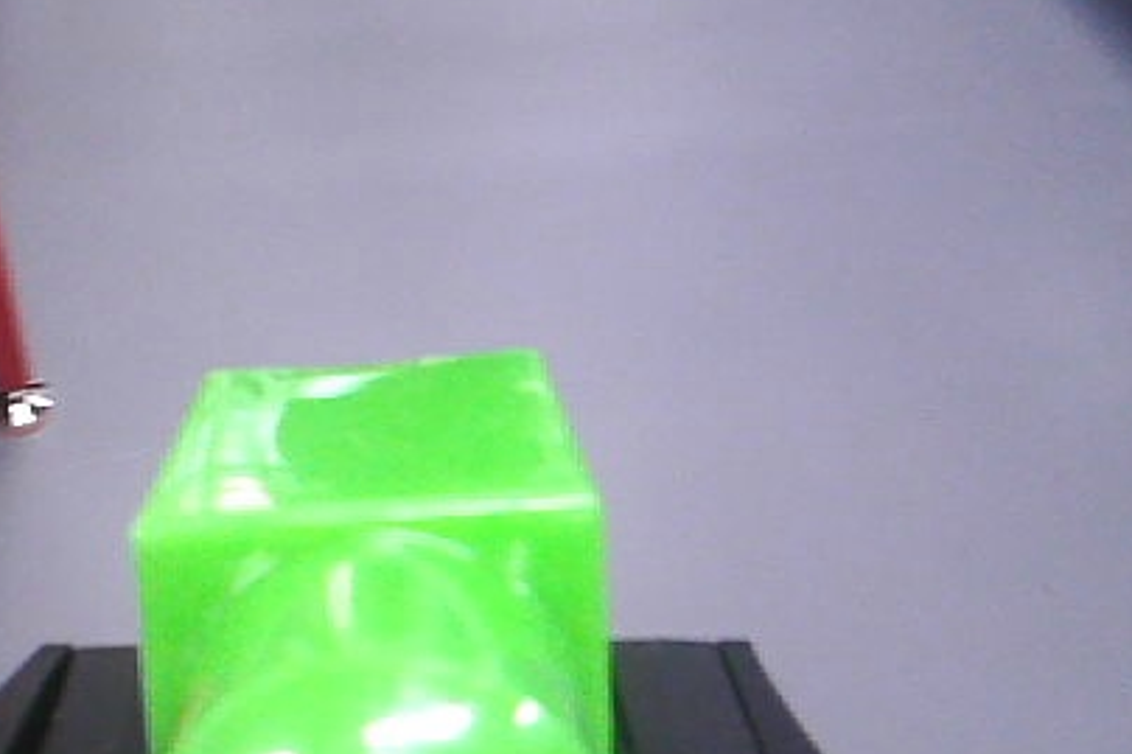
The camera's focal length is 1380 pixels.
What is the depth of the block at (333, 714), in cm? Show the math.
Physical size ≈ 3.3 cm
Edge pixels: (147, 714), (612, 714)
Size in the image = 612 - 147 = 465 px
Depth = focal length * physical size / size in the image = 1380 * 3.3 / 465 = 9.8 cm
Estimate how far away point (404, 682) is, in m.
0.087
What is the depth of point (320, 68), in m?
2.113
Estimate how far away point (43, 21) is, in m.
2.218
